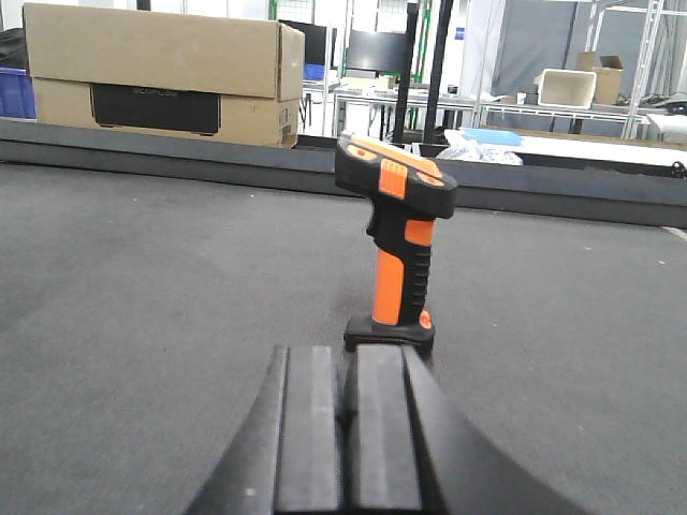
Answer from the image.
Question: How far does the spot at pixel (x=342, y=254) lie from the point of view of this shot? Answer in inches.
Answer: It's roughly 27.6 in from the lens.

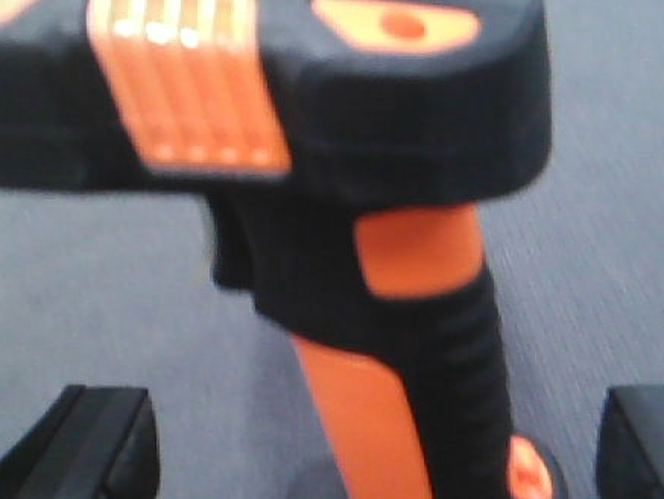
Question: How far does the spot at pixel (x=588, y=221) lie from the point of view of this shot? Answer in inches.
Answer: It's roughly 12.3 in from the lens.

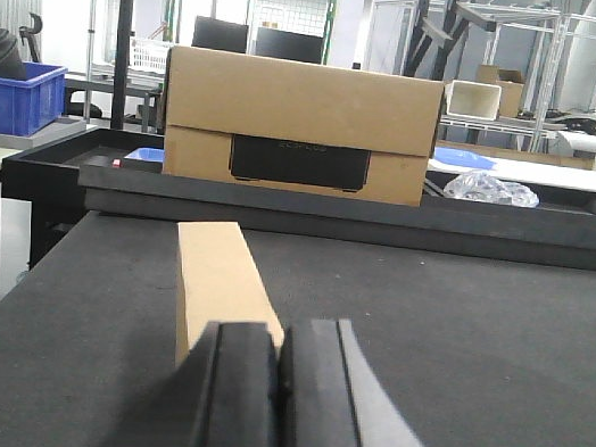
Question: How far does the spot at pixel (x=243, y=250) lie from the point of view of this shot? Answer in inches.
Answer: It's roughly 17.7 in from the lens.

